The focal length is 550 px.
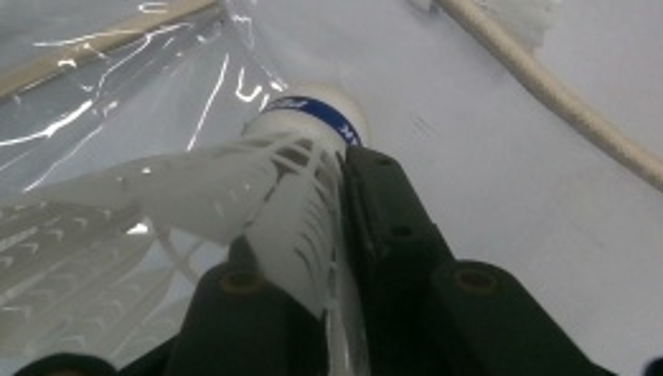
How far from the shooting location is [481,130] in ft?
1.11

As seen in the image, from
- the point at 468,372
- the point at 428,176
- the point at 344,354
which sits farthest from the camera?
the point at 428,176

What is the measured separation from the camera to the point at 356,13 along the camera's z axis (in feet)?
1.07

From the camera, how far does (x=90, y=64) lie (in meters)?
0.27

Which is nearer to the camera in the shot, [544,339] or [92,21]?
[544,339]

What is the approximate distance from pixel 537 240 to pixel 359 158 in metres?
0.25

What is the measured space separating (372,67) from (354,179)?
232 millimetres

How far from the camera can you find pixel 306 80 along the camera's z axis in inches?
12.13

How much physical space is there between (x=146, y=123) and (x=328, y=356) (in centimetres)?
22.2

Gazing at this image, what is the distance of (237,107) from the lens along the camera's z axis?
28.9 centimetres

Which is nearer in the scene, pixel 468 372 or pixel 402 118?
pixel 468 372

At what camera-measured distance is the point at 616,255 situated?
0.35 meters

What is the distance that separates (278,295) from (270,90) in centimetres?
23.8

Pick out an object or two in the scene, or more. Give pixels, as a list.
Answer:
- shuttlecock (275, 191)

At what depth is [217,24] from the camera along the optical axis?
0.29 meters

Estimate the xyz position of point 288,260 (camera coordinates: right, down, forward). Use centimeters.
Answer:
(-0.7, 1.1, 8.6)

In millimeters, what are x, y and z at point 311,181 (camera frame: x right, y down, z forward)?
(-4, -1, 108)

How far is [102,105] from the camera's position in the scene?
0.27m
